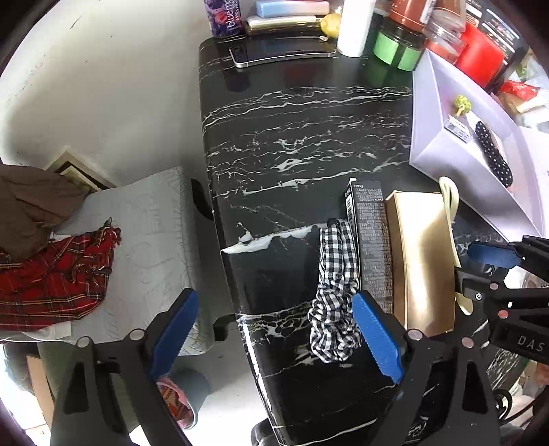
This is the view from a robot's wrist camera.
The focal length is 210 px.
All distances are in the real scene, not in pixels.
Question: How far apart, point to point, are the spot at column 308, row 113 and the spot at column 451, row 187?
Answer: 5.8 inches

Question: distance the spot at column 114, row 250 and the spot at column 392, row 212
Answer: 23.4 inches

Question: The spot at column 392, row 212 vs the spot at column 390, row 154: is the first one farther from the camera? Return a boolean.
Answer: False

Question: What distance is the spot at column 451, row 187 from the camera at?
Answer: 4.7 inches

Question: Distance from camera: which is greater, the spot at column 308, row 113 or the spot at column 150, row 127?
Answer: The spot at column 150, row 127

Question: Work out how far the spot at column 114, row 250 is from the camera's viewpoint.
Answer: 17.4 inches

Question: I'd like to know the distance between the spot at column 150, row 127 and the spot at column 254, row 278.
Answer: 19.8 inches

